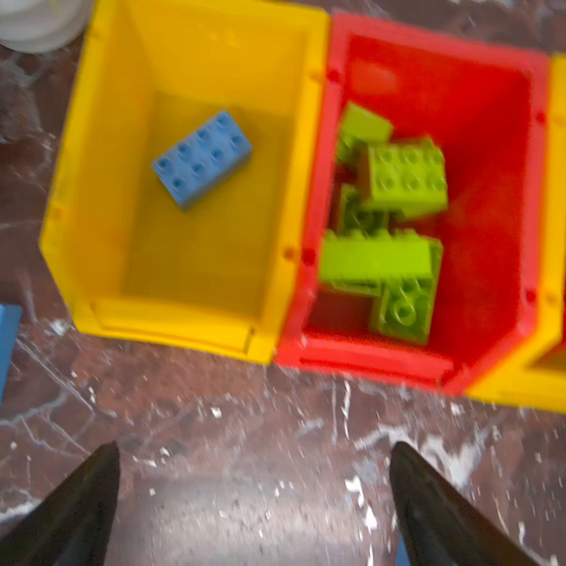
If this picture were projected onto a screen, which side would the emptier yellow bin at (168, 276) be on for the audience in front: left or right? -> left
If a curtain were drawn across the photo starting from the left edge, would the emptier yellow bin at (168, 276) be hidden before the centre is? -> yes
